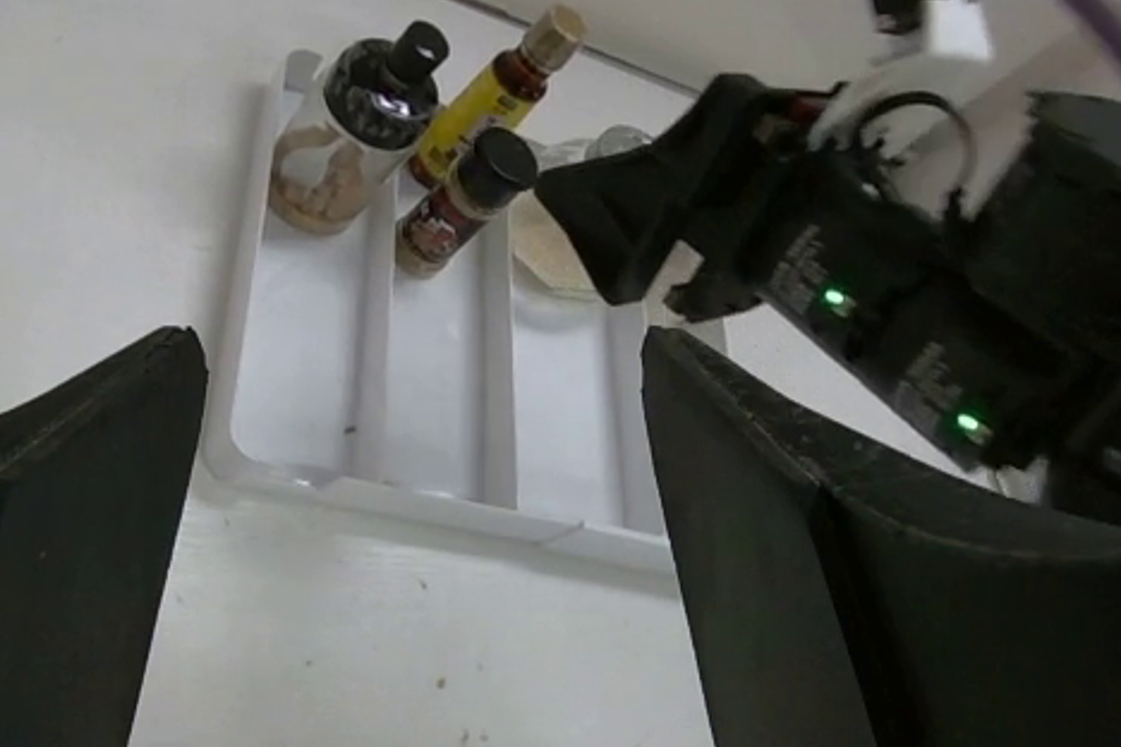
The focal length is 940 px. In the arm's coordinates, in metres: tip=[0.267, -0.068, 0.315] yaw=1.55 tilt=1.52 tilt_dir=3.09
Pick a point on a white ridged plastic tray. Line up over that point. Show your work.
White ridged plastic tray: pixel (468, 398)
Spot straight below the gripper: (41, 676)
Gap right in the picture ≈ 0.197 m
Gap up in the picture ≈ 0.169 m
Picture right, in the arm's axes = (cos(yaw), sin(yaw)) = (cos(1.55), sin(1.55)) = (0.021, 1.000)
Picture up, in the arm's axes = (-sin(yaw), cos(yaw)) = (-1.000, 0.021)
Move = gap right × picture right + gap up × picture up = 0.197 × (0.021, 1.000) + 0.169 × (-1.000, 0.021) = (-0.165, 0.201) m
New position = tip + move = (0.267, -0.068) + (-0.165, 0.201) = (0.102, 0.133) m
Length of the move = √((-0.165)² + 0.201²) = 0.260 m
Lined up already (within 0.02 m)? 0.260 ≥ 0.02, so no
